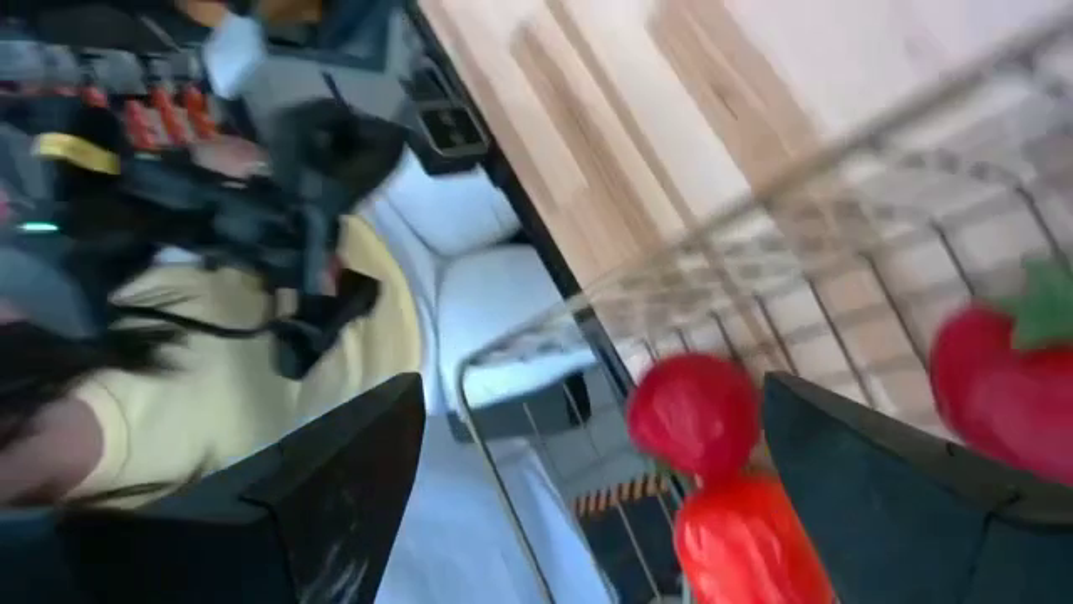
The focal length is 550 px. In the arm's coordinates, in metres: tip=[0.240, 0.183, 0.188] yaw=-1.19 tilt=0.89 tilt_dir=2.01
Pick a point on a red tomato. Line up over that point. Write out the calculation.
Red tomato: pixel (694, 408)
Where the gripper would land: (929, 237)
Gap right in the image ~ -0.060 m
Gap up in the image ~ -0.088 m
Image right, in the arm's axes = (cos(yaw), sin(yaw)) = (cos(-1.19), sin(-1.19)) = (0.372, -0.928)
Image up, in the arm's axes = (-sin(yaw), cos(yaw)) = (0.928, 0.372)
Move = gap right * image right + gap up * image up = -0.060 * (0.372, -0.928) + (-0.088) * (0.928, 0.372) = (-0.104, 0.023) m
Goal = tip + move = (0.240, 0.183) + (-0.104, 0.023) = (0.136, 0.206) m
Distance to move = sqrt((-0.104)**2 + 0.023**2) = 0.107 m
Already lined up (within 0.02 m)? 0.107 >= 0.02, so no
